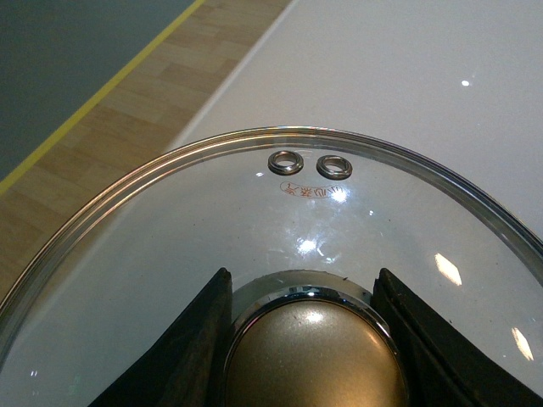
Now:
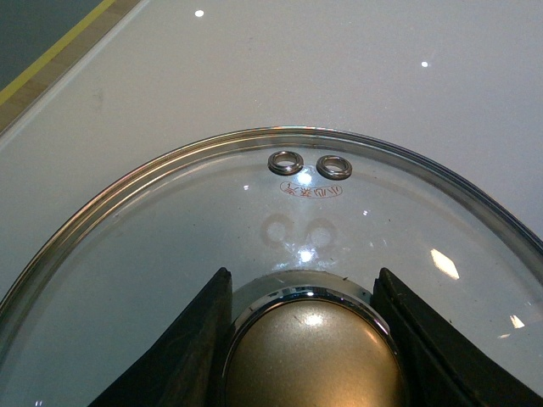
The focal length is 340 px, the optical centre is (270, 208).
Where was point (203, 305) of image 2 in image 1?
on the gripper
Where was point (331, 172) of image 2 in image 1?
moved
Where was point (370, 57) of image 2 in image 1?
[403, 122]
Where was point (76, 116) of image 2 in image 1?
hidden
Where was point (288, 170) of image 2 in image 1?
moved
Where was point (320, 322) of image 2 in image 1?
moved
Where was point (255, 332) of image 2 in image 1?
moved
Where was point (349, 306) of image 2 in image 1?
on the gripper
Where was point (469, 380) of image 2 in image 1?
on the gripper
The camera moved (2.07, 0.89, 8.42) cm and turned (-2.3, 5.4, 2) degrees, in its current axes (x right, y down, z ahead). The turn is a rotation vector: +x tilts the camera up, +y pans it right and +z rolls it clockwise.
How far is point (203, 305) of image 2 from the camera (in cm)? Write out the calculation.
In image 1: it moves with the camera, so can't triangulate
Depth by eye ≈ 7.7 cm
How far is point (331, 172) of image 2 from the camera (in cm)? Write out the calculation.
In image 1: it moved, so can't triangulate
Depth by eye ≈ 15.6 cm
